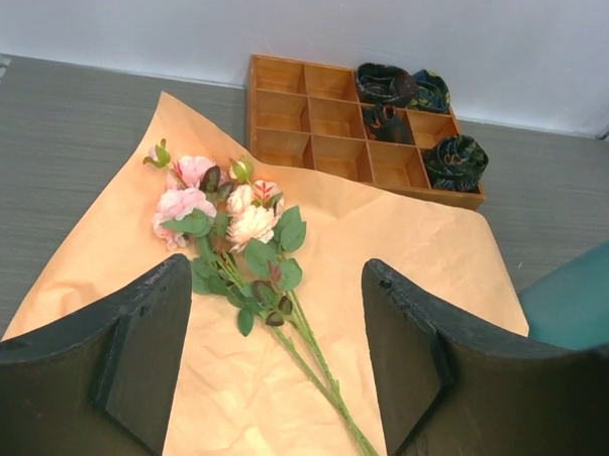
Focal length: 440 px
Q: Is the gripper located left or right of the bouquet at [223, 213] in the camera view?
[A] left
[B] right
A: B
Q: To get to the bouquet at [223, 213], must the vase at [592, 302] move right or left in the picture?
[A] right
[B] left
A: B
Q: Which vertical direction in the frame gets the vase at [592, 302] over to the bouquet at [223, 213]?
[A] up
[B] down
A: A
